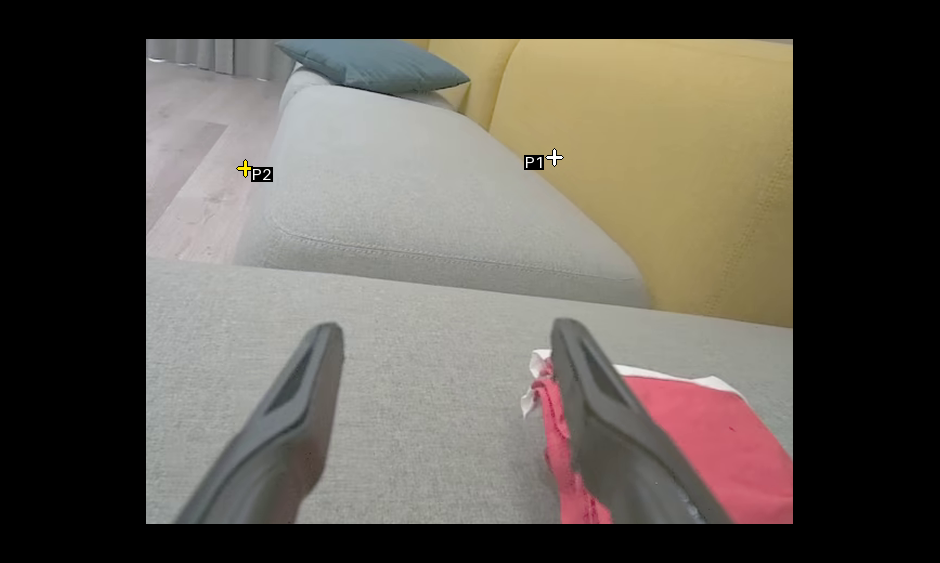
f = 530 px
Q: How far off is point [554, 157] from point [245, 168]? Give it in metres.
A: 1.103m
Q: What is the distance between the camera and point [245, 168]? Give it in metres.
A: 1.760m
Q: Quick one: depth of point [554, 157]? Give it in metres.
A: 1.205m
